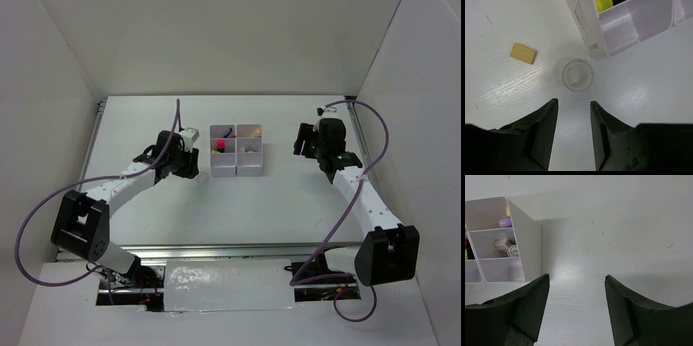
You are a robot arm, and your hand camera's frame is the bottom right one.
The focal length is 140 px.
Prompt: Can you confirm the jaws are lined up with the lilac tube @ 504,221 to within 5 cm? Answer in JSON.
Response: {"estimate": false}

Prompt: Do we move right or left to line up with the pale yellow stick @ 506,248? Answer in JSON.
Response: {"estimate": "left"}

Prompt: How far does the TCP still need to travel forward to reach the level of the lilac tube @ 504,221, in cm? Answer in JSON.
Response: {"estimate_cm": 11.9}

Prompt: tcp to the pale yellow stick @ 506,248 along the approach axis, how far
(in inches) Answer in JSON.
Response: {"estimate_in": 5.5}

